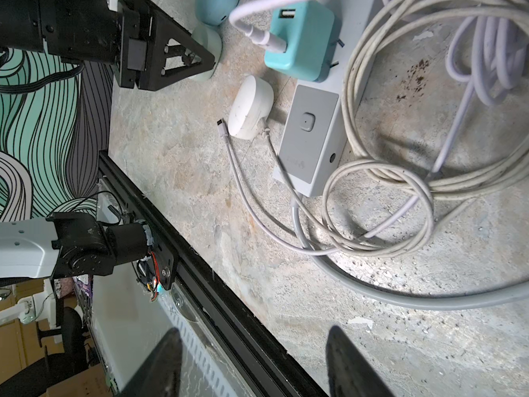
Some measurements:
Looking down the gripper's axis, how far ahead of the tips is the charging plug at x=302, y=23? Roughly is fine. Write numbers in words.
twelve centimetres

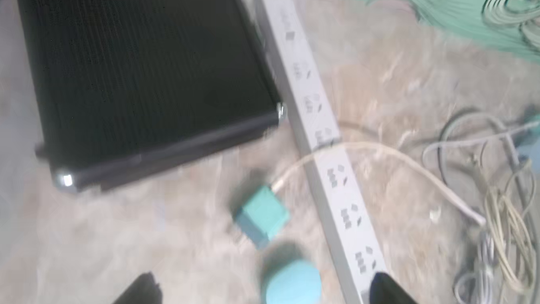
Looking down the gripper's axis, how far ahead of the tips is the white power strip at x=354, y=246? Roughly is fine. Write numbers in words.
fourteen centimetres

